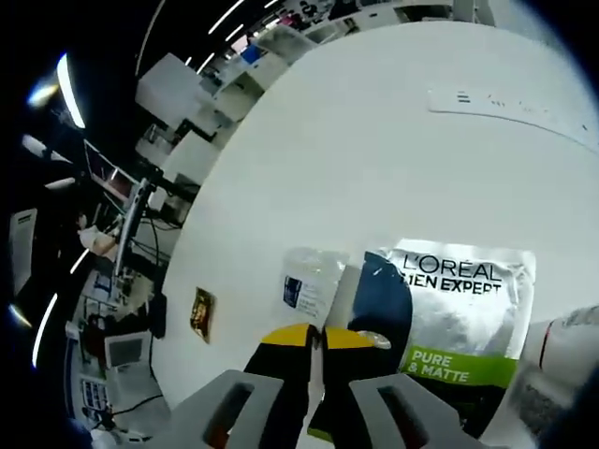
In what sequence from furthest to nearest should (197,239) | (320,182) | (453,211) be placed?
(197,239) → (320,182) → (453,211)

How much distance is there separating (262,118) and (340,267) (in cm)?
37.4

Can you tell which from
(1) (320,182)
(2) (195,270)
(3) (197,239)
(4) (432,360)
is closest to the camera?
(4) (432,360)

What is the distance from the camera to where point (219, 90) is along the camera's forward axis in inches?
88.26

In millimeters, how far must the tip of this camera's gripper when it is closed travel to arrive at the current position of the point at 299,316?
26

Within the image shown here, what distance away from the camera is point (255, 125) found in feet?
1.197

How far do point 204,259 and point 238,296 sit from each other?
4.37 inches

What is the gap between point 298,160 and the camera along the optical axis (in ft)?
0.726

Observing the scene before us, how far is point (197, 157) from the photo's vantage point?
1459 millimetres

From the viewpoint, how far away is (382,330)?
0.338 ft

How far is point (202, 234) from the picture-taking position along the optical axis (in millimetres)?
294

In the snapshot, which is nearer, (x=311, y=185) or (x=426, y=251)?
(x=426, y=251)

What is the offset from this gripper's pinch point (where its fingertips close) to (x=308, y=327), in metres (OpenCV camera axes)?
(-0.013, -0.005, -0.029)

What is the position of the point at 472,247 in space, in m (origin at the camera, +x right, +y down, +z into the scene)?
(0.098, 0.008, 0.093)

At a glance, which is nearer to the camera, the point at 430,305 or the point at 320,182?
the point at 430,305

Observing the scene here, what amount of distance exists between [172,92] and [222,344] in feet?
14.147

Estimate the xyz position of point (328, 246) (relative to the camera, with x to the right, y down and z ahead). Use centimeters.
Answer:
(1.2, 0.9, 15.4)

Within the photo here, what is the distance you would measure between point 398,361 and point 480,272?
0.232 feet

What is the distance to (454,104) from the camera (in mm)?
131

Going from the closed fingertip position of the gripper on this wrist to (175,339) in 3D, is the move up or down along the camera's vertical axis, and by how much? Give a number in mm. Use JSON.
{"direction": "down", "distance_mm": 123}

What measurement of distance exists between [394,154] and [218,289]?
9.33 inches

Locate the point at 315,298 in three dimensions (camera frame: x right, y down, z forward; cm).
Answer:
(0.3, 4.6, 13.6)

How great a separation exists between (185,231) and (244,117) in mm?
3236

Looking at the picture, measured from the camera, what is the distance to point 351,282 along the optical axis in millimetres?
132

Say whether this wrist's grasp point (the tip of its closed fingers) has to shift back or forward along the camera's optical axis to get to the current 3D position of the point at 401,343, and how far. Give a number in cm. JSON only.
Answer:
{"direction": "back", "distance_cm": 3.4}

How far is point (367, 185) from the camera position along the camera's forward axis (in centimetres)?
15.5

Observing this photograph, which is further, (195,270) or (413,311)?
(195,270)
